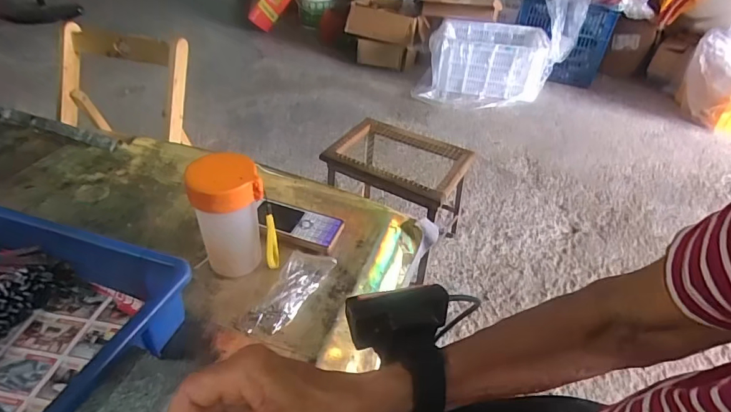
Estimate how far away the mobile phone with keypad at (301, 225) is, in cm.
56.2
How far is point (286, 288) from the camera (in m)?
0.474
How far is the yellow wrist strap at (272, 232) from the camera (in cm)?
48.8
